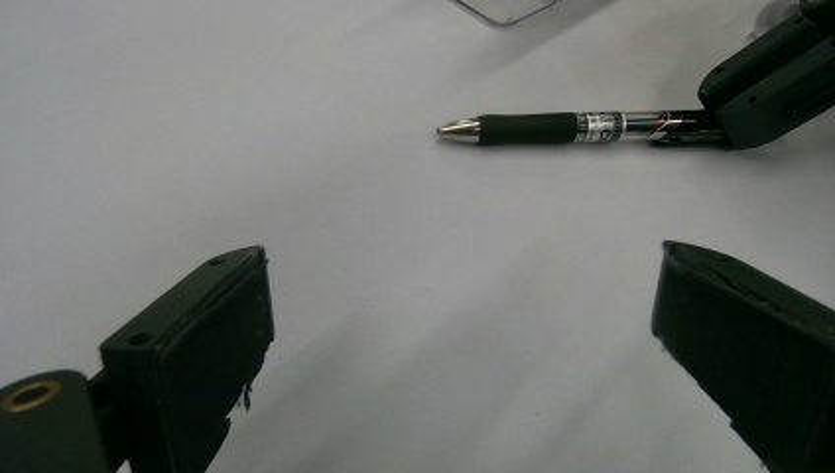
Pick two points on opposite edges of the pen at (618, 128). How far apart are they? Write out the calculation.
Actual span ≈ 11.4 cm
Edges: (442, 128), (719, 128)
Apparent span = 719 - 442 = 277 px
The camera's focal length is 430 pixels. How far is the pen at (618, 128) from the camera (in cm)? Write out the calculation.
Depth = focal length × actual span / apparent span = 430 × 11.4 / 277 = 17.7 cm
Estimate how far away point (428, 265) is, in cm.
14.1
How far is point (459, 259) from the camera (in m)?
0.143
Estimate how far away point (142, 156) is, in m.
0.160
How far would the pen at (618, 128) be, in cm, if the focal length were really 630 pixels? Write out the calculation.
Depth = focal length × actual span / apparent span = 630 × 11.4 / 277 = 25.9 cm
